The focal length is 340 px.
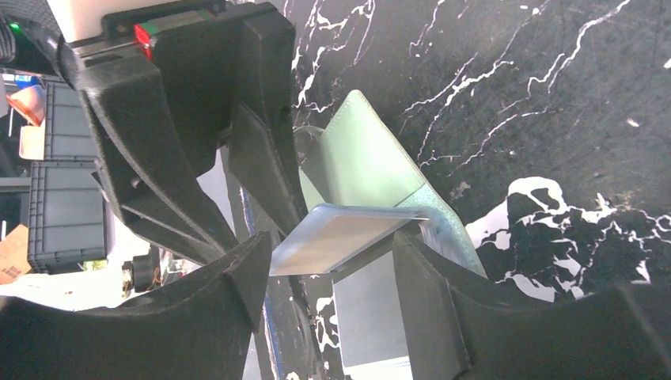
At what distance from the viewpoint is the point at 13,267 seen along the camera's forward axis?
1.82 metres

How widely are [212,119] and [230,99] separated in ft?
0.04

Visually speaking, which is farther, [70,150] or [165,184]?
[70,150]

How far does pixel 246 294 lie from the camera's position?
0.10 m

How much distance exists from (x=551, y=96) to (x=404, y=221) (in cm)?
7.5

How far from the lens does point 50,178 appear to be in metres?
2.01

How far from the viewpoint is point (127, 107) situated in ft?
0.36

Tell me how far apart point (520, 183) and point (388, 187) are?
2.47 inches

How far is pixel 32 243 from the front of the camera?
1.83 m

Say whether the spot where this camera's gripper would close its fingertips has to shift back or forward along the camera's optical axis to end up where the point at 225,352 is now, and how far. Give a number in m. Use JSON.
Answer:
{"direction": "back", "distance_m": 0.063}

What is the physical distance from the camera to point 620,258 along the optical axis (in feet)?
0.36

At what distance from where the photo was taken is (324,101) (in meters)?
0.25

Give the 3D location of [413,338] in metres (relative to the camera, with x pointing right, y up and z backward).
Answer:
(0.025, -0.047, -0.110)

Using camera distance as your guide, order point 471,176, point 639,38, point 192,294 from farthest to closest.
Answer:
1. point 471,176
2. point 639,38
3. point 192,294

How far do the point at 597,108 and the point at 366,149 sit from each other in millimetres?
99

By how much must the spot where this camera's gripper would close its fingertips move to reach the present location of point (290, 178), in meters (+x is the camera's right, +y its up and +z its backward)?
(-0.021, 0.027, -0.027)

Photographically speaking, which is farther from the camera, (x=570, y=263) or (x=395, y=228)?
(x=395, y=228)

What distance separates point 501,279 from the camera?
14.2 cm

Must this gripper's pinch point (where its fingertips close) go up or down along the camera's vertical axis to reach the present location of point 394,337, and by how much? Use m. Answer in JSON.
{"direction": "down", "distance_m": 0.051}

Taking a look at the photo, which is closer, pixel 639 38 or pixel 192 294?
pixel 192 294

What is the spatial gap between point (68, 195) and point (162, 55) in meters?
2.43

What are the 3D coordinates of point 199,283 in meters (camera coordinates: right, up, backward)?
(-0.035, -0.023, -0.087)

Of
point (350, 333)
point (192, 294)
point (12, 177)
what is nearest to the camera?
point (192, 294)

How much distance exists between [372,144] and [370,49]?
6.8 cm

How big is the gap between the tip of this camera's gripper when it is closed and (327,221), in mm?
18

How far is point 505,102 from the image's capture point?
13.8 centimetres

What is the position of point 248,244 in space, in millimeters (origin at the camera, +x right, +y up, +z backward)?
(-32, -18, -125)
